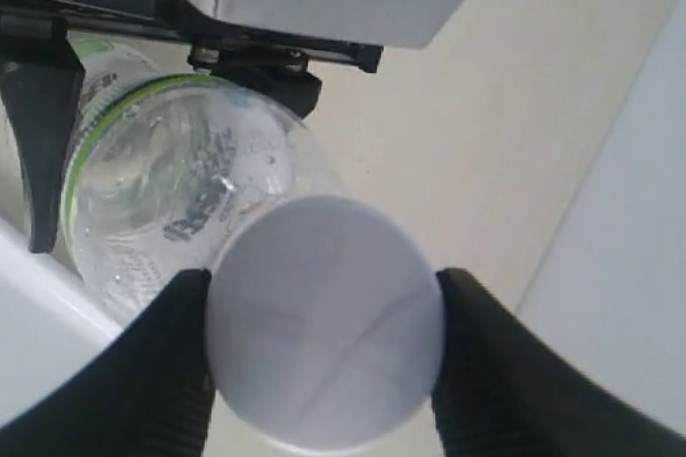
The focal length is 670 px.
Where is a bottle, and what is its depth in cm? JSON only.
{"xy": [157, 152], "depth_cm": 17.5}
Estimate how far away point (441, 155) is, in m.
0.49
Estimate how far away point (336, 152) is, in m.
0.43
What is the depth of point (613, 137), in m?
0.62
